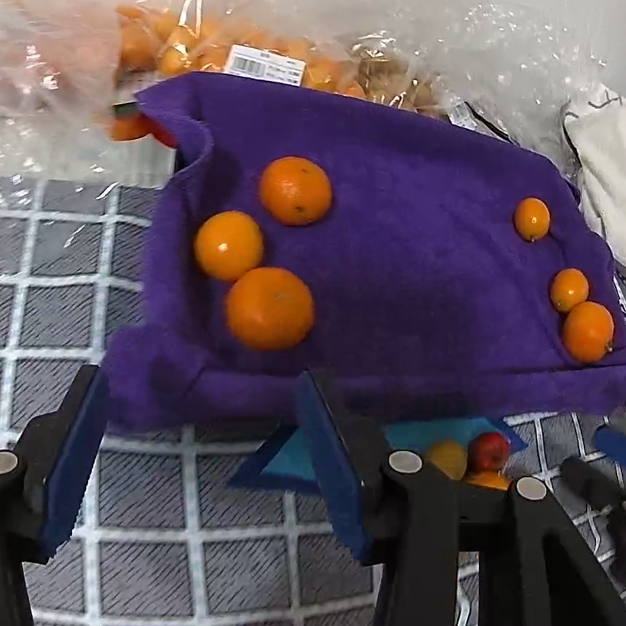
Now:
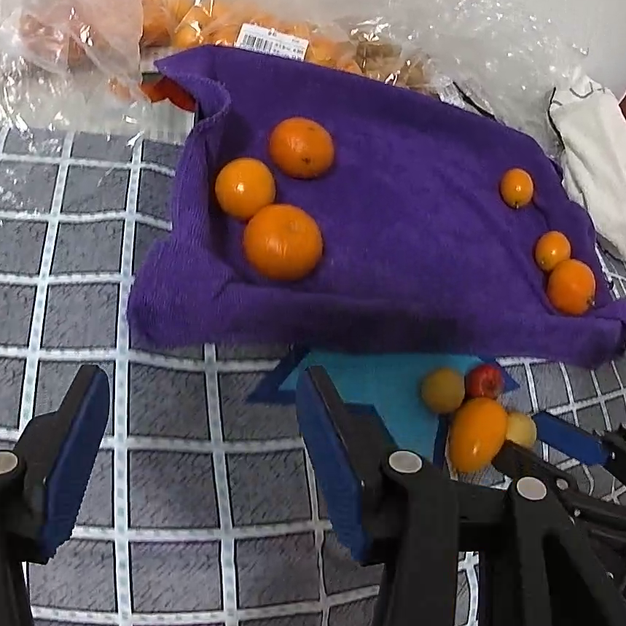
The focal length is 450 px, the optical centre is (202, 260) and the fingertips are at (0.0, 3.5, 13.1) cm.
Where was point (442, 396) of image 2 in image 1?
[443, 465]
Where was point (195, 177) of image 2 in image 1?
[172, 238]
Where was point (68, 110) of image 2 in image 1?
[40, 154]
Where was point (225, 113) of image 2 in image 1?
[206, 159]
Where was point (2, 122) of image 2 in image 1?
out of view
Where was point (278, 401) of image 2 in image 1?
[261, 486]
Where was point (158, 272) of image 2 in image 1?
[129, 354]
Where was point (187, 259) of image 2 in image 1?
[160, 340]
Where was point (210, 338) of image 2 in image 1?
[188, 420]
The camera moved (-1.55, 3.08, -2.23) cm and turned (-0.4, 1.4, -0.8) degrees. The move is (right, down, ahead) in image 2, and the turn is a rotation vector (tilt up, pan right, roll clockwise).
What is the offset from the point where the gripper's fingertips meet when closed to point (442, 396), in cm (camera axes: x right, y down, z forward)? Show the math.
In image 1: (443, 465)
Lens distortion: too large to triangulate
Depth ≈ 19.6 cm
Right of the camera ≈ 12.1 cm
Down from the camera ≈ 6.8 cm
From the fingertips = (right, down, depth) - fingertips = (12.1, 6.8, 19.6) - (0.0, 3.5, 13.1) = (12.1, 3.3, 6.5) cm
Between the fingers? no
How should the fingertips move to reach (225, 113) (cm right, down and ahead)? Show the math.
In image 1: (206, 159)
Lens distortion: too large to triangulate
Depth ≈ 23.9 cm
Right of the camera ≈ 1.3 cm
Down from the camera ≈ -8.2 cm
From the fingertips = (right, down, depth) - fingertips = (1.3, -8.2, 23.9) - (0.0, 3.5, 13.1) = (1.3, -11.7, 10.8) cm
Between the fingers? no
